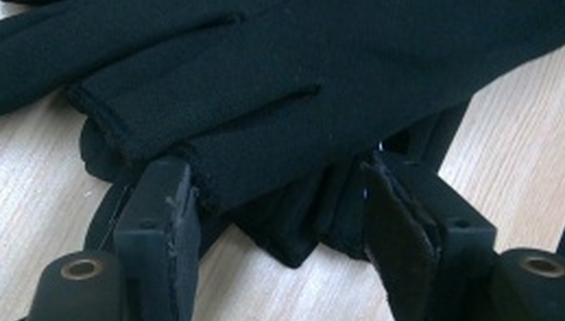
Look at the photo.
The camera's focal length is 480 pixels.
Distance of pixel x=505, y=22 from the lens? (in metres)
About 0.157 m.
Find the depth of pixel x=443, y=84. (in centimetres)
Pixel x=443, y=84 sits about 14.8 cm away.
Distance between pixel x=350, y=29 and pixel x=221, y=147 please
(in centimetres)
Close to 5.4 cm.
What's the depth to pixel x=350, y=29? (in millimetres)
About 142 mm from the camera.
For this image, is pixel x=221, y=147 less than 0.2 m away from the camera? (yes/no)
Yes.
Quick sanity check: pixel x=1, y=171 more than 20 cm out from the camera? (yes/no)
No.
